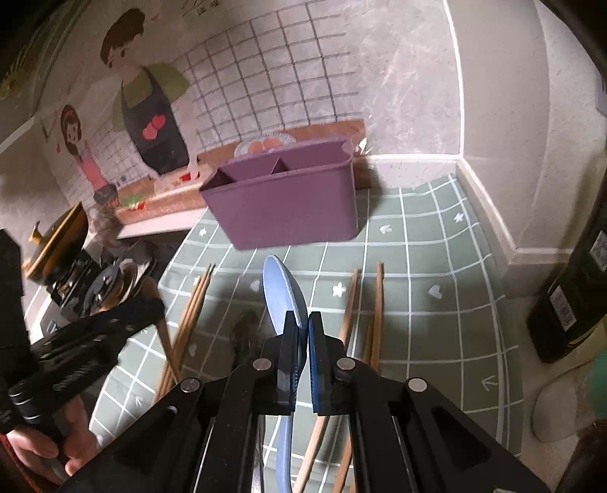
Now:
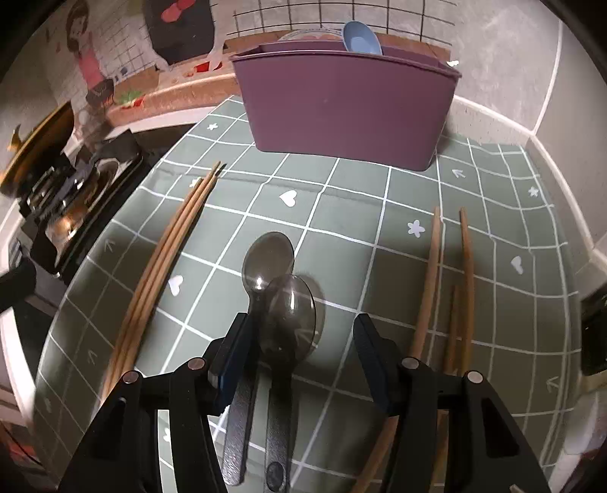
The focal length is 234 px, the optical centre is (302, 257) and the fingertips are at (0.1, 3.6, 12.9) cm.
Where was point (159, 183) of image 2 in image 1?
[172, 282]
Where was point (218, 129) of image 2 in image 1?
[207, 234]
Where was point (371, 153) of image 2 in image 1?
[310, 237]
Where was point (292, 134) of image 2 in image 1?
[254, 236]
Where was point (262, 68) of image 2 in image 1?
[221, 199]
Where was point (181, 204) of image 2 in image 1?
[189, 298]
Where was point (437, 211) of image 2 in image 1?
[356, 271]
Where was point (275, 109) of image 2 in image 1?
[238, 223]
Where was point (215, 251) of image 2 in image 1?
[214, 327]
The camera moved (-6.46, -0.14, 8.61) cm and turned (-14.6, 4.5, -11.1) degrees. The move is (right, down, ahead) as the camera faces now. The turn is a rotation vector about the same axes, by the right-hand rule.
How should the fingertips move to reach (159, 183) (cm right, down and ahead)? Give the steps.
Same point in image 1: (172, 282)
Lens distortion: too large to triangulate
Estimated depth ≈ 20.8 cm
Right of the camera ≈ -15.4 cm
Down from the camera ≈ -8.0 cm
Offset = (right, down, depth) − fingertips = (-15.4, -8.0, 20.8) − (0.1, 3.6, 12.9) = (-15.5, -11.6, 7.9) cm
Between the fingers? no
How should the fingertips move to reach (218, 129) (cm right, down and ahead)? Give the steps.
Same point in image 1: (207, 234)
Lens distortion: too large to triangulate
Estimated depth ≈ 25.3 cm
Right of the camera ≈ -10.7 cm
Down from the camera ≈ -16.5 cm
Offset = (right, down, depth) − fingertips = (-10.7, -16.5, 25.3) − (0.1, 3.6, 12.9) = (-10.8, -20.1, 12.4) cm
Between the fingers? no
